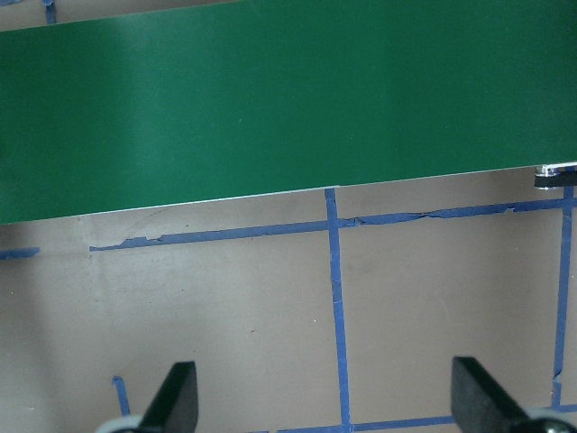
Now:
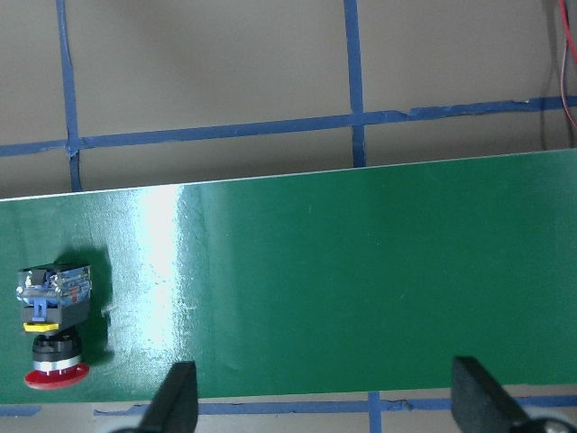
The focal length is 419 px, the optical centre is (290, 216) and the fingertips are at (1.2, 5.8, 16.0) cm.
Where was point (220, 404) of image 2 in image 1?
[203, 232]
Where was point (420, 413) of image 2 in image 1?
[370, 228]
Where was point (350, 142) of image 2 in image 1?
out of view
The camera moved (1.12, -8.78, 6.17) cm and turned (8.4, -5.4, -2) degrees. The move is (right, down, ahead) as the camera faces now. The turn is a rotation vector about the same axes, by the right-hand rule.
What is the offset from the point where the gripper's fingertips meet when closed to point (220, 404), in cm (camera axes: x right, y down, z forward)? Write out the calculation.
Match in image 1: (203, 232)
Lens distortion: small
Corrected for the turn = (203, 232) rotated by (-8.4, 5.4, 2) degrees = (241, 291)
Parallax in y = 291 - 404 = -113 px
Pixels from centre = 291 - 216 = 75 px
Depth = (focal length * move down - pixels from centre * move ahead) / parallax = (419 * (-8.78) - 75 * 6.17) / (-113) = (-3678.82 - 462.75) / (-113) = -4141.57 / (-113) = 36.7 cm
Right of the camera = (x - centre x) * depth / focal length = (220 - 290) * 36.7 / 419 = -6.1 cm
Down from the camera = (y - centre y) * depth / focal length = (404 - 216) * 36.7 / 419 = 16.5 cm
Offset = (right, down, depth) - fingertips = (-6.1, 16.5, 36.7) - (1.2, 5.8, 16.0) = (-7.3, 10.7, 20.7) cm
Between the fingers? no
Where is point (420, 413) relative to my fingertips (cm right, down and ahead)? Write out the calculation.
Match in image 1: (370, 228)
Lens distortion: small
Corrected for the turn = (370, 228) rotated by (-8.4, 5.4, 2) degrees = (412, 295)
Parallax in y = 295 - 413 = -118 px
Pixels from centre = 295 - 216 = 79 px
Depth = (focal length * move down - pixels from centre * move ahead) / parallax = (419 * (-8.78) - 79 * 6.17) / (-118) = (-3678.82 - 487.43) / (-118) = -4166.25 / (-118) = 35.3 cm
Right of the camera = (x - centre x) * depth / focal length = (420 - 290) * 35.3 / 419 = 11.0 cm
Down from the camera = (y - centre y) * depth / focal length = (413 - 216) * 35.3 / 419 = 16.6 cm
Offset = (right, down, depth) - fingertips = (11.0, 16.6, 35.3) - (1.2, 5.8, 16.0) = (9.8, 10.8, 19.3) cm
Between the fingers? no
